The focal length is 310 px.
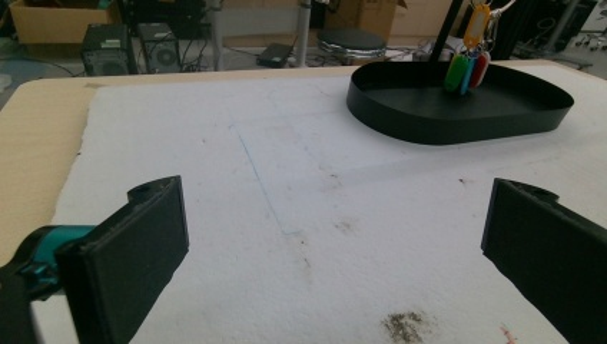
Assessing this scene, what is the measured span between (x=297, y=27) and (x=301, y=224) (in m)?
1.980

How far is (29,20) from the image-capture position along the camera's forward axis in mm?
1870

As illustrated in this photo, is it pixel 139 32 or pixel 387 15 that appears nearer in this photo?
pixel 139 32

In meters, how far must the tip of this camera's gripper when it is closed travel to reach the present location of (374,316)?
0.096

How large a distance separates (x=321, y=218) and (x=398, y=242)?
5.6 cm

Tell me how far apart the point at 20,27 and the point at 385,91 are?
246.8 cm

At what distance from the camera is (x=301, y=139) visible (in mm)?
304

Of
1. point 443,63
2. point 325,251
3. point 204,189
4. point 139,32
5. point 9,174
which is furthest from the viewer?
point 139,32

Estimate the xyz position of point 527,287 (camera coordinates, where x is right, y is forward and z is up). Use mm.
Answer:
(56, 76, -29)

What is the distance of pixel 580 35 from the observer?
8.418 ft

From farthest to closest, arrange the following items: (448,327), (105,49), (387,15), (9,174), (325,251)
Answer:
(387,15), (105,49), (9,174), (325,251), (448,327)

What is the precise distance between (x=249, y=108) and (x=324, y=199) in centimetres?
15.9

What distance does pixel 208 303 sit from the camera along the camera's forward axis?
16.7 centimetres

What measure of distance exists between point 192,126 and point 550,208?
0.955ft

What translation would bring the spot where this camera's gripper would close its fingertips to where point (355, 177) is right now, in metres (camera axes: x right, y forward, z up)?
(0.035, 0.153, 0.003)

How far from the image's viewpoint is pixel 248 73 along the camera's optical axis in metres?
0.459

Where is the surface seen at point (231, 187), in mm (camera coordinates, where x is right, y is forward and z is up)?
(-56, 242, -12)

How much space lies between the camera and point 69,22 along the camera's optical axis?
1923 millimetres

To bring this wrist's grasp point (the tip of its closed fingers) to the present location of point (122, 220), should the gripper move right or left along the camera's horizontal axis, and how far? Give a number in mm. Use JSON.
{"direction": "left", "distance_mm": 47}

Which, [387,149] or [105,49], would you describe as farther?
[105,49]

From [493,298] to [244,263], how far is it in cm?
15.2

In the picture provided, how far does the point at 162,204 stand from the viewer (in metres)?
0.078

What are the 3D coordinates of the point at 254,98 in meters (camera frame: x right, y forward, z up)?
(-0.058, 0.366, 0.087)

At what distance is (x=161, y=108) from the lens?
1.072 ft

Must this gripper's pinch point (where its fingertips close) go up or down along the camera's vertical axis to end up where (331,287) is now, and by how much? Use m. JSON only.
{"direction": "down", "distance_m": 0.060}

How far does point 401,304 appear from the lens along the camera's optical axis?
17.7cm

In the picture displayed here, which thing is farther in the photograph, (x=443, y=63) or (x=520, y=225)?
(x=443, y=63)
